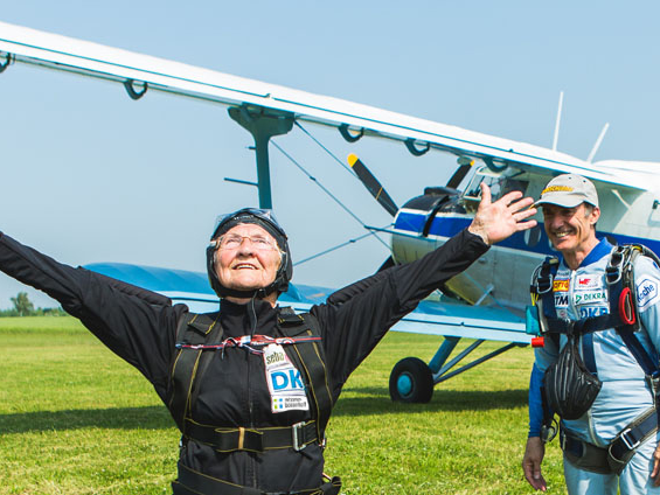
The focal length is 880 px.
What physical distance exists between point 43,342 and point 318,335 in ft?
108

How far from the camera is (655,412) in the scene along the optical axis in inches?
146

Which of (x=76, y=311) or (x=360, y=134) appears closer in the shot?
(x=76, y=311)

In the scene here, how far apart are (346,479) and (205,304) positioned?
359 centimetres

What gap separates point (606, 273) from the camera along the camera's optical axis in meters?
3.79

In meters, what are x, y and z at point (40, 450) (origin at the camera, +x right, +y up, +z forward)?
(-2.84, -1.99, 8.71)

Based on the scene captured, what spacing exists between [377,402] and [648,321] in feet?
31.1

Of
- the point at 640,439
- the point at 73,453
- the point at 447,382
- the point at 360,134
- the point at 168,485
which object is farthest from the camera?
the point at 447,382

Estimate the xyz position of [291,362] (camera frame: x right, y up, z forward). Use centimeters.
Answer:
(-13, -37, 288)

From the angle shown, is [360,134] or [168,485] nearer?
[168,485]

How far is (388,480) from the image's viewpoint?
23.0ft

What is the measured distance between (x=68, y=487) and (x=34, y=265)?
4634 mm

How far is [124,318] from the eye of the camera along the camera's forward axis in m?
3.04

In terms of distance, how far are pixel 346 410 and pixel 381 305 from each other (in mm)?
8812

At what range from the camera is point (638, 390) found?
3.72 m

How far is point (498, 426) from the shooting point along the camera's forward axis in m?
9.89

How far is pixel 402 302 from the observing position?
10.3ft

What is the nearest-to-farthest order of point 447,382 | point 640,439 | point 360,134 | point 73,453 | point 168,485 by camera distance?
point 640,439, point 168,485, point 73,453, point 360,134, point 447,382

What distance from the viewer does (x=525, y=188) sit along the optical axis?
1232 centimetres

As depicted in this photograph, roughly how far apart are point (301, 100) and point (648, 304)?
7.45 meters

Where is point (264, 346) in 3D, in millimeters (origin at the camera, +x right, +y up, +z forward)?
(-213, -322, 2884)

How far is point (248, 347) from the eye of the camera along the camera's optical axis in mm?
2884

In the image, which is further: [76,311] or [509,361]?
[509,361]
